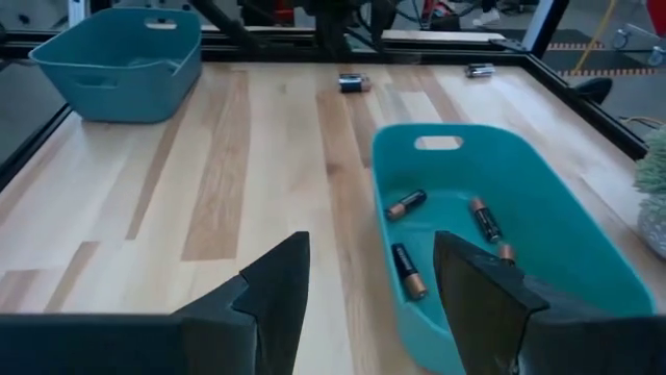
Operator: How would the fingertips need to move, in metres along the camera axes x right, y down, z forward, to reach the small potted plant? Give x, y, z.
Robot: [0.273, -0.038, 0.193]
